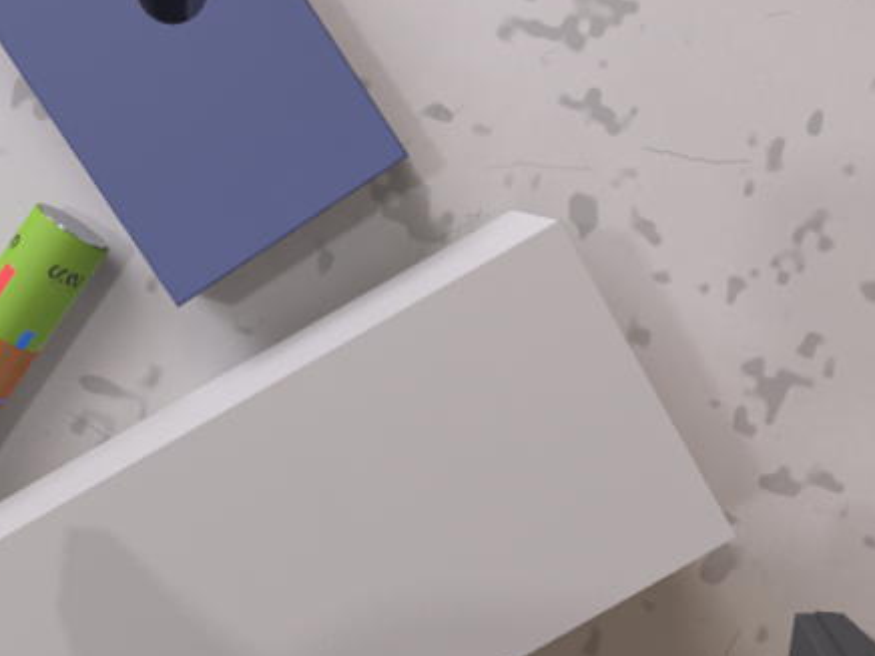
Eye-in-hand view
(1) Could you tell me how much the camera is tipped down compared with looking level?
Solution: about 81 deg
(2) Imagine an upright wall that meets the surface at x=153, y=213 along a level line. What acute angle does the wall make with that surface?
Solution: about 90 deg
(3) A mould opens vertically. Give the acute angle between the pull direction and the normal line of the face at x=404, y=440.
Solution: about 0 deg
